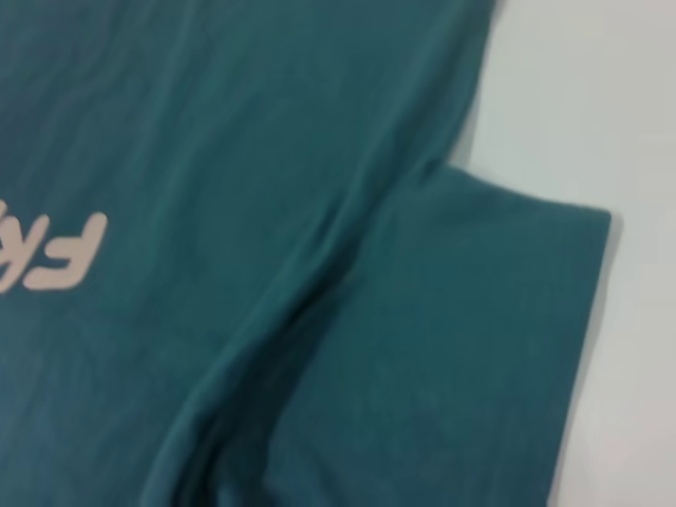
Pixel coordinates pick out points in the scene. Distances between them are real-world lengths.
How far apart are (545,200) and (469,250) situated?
0.135 ft

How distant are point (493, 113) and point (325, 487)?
0.189m

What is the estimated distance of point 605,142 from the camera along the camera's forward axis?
28.8cm

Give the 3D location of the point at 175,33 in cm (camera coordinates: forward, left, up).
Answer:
(41.2, 10.7, 14.2)

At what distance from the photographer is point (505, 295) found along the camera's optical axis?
262 mm

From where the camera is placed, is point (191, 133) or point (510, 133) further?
point (191, 133)

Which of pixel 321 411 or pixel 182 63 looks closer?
pixel 321 411

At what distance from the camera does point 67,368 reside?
0.986 feet

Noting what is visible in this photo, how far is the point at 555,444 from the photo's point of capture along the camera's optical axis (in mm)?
231

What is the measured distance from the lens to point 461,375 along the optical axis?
0.250 meters

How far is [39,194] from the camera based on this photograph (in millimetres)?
368

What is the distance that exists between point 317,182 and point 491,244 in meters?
0.092

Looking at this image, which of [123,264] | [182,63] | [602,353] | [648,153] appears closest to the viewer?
[602,353]

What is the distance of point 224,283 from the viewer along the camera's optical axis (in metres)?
0.300

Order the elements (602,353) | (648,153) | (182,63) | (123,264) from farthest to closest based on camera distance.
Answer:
(182,63), (123,264), (648,153), (602,353)

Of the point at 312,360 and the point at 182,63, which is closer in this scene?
the point at 312,360

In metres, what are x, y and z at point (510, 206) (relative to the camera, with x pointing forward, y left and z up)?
(0.282, -0.073, 0.022)

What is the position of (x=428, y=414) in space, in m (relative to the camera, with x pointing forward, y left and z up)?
(0.247, -0.032, -0.061)

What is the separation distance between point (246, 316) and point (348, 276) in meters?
0.049

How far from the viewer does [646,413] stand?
0.229 meters

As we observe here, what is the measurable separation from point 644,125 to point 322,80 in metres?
0.164

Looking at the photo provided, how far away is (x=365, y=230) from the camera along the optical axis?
0.292 meters

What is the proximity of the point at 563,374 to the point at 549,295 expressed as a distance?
0.033m
